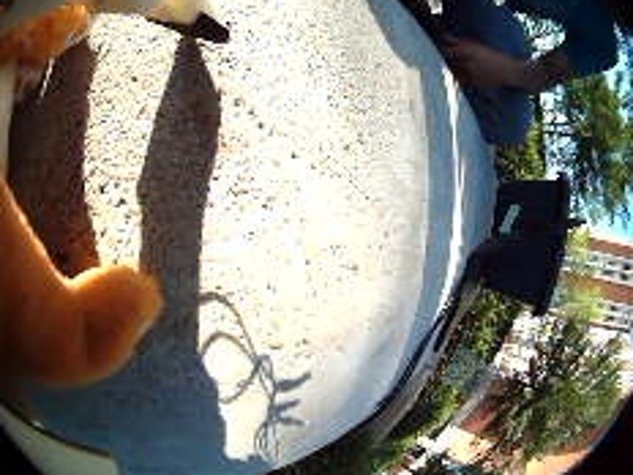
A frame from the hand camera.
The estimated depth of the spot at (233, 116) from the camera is 6.5 centimeters.
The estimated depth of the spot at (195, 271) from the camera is 7.2 centimeters.
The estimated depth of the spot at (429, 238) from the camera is 20.0 centimeters.
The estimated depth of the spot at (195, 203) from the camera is 6.6 centimeters.
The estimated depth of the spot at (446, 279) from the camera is 28.3 centimeters.
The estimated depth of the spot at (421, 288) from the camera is 21.8 centimeters.
